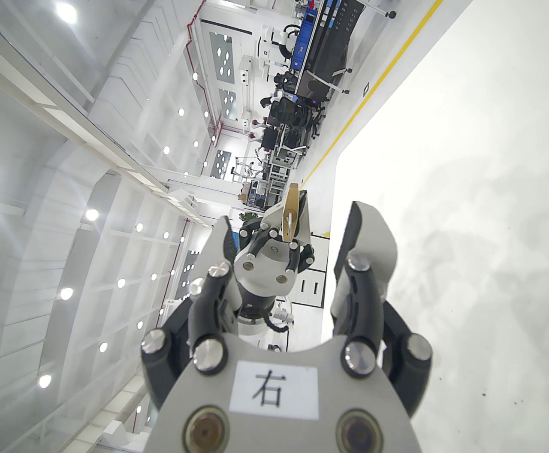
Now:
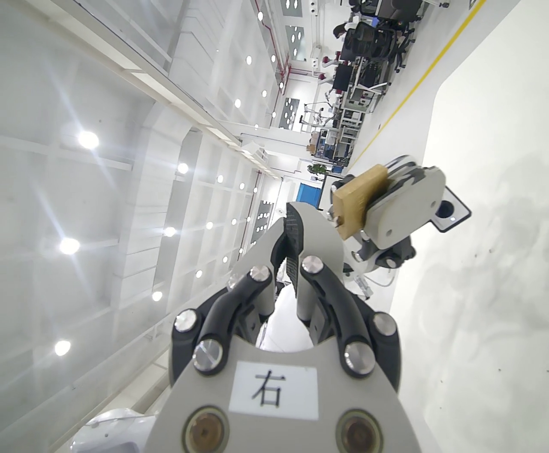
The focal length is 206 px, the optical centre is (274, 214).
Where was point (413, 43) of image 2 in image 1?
[324, 118]
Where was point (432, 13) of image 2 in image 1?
[337, 97]
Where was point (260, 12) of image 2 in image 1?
[195, 73]
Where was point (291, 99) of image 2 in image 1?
[222, 152]
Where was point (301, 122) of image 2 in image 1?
[232, 172]
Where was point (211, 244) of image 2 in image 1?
[124, 305]
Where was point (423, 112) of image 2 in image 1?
[331, 173]
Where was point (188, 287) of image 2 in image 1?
[88, 366]
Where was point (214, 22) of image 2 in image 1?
[146, 74]
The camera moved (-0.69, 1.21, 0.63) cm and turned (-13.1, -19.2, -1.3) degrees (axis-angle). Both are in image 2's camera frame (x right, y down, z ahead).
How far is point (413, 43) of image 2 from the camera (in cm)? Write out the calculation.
Same point in image 1: (324, 118)
Lens distortion: too large to triangulate
Depth ~ 283.9 cm
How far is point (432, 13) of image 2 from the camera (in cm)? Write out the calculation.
Same point in image 1: (337, 97)
Lens distortion: too large to triangulate
Depth ~ 232.2 cm
